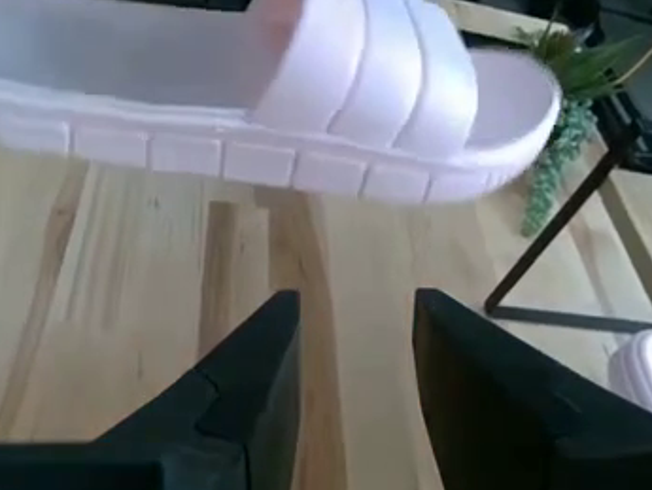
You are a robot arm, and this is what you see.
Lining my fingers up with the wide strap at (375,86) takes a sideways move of 0.9 centimeters to the right.
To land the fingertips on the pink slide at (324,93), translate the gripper 0.7 centimeters to the left, 2.4 centimeters up and 8.4 centimeters forward.
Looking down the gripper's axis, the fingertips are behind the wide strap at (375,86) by 8.9 centimeters.
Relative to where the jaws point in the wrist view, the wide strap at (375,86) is 2.5 centimeters up.
